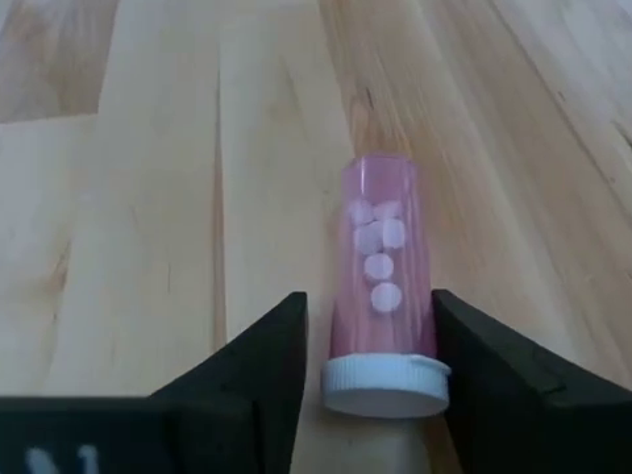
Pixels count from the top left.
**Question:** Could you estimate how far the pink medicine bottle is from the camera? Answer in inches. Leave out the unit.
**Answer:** 4.1

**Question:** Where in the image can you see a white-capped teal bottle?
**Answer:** No white-capped teal bottle in this image.

